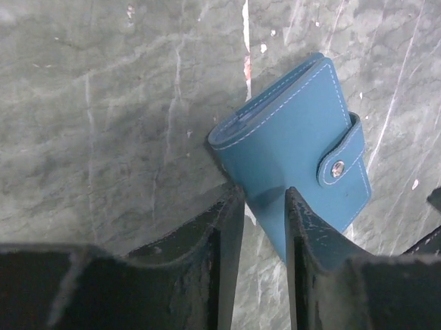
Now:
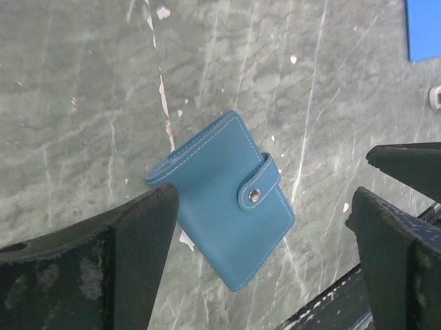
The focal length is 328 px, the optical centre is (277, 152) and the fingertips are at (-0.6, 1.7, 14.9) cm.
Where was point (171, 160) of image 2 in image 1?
[245, 116]
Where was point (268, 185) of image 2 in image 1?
[353, 157]
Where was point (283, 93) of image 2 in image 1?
[382, 38]
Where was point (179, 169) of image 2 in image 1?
[255, 134]
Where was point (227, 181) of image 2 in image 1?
[307, 150]
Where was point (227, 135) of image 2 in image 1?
[315, 89]
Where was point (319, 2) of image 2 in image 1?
out of view
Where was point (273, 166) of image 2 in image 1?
[360, 132]
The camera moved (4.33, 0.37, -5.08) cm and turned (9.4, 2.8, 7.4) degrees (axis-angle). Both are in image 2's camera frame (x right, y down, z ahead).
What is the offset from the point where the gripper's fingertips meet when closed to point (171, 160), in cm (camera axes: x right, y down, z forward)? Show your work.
In image 1: (245, 116)
Lens distortion: small
Corrected for the turn = (245, 116) rotated by (-9.4, -2.8, -7.4) degrees = (228, 175)
Disparity in x = 228 − 171 = 57 px
Pixels from centre = 228 − 277 = -49 px
Depth = (focal length × move right − pixels from centre × move ahead) / disparity = (328 × 4.33 − (-49) × (-5.08)) / 57 = (1420.24 − 248.92) / 57 = 1171.32 / 57 = 20.5 cm
Right of the camera = (x − centre x) × depth / focal length = (171 − 277) × 20.5 / 328 = -6.6 cm
Down from the camera = (y − centre y) × depth / focal length = (160 − 152) × 20.5 / 328 = 0.5 cm
Offset = (right, down, depth) − fingertips = (-6.6, 0.5, 20.5) − (-0.6, 1.7, 14.9) = (-6.0, -1.2, 5.6) cm
Between the fingers? no
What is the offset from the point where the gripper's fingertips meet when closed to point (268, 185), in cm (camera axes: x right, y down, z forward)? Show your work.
In image 1: (353, 157)
Lens distortion: small
Corrected for the turn = (353, 157) rotated by (-9.4, -2.8, -7.4) degrees = (341, 202)
Disparity in x = 341 − 268 = 73 px
Pixels from centre = 341 − 277 = 64 px
Depth = (focal length × move right − pixels from centre × move ahead) / disparity = (328 × 4.33 − 64 × (-5.08)) / 73 = (1420.24 − (-325.12)) / 73 = 1745.36 / 73 = 23.9 cm
Right of the camera = (x − centre x) × depth / focal length = (268 − 277) × 23.9 / 328 = -0.7 cm
Down from the camera = (y − centre y) × depth / focal length = (185 − 152) × 23.9 / 328 = 2.4 cm
Offset = (right, down, depth) − fingertips = (-0.7, 2.4, 23.9) − (-0.6, 1.7, 14.9) = (-0.1, 0.7, 9.0) cm
Between the fingers? no
